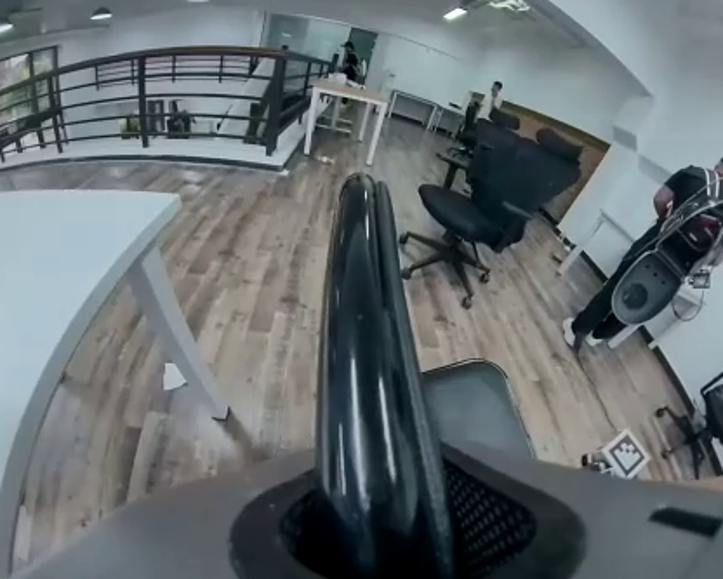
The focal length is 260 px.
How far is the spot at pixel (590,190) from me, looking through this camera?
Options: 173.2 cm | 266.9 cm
266.9 cm
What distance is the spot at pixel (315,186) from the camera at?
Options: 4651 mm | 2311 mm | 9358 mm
2311 mm
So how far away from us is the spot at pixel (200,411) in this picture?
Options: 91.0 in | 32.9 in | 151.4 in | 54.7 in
32.9 in
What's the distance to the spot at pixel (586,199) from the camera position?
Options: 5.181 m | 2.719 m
2.719 m
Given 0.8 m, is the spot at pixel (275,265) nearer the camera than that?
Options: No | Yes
No
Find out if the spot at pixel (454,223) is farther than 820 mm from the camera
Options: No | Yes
Yes
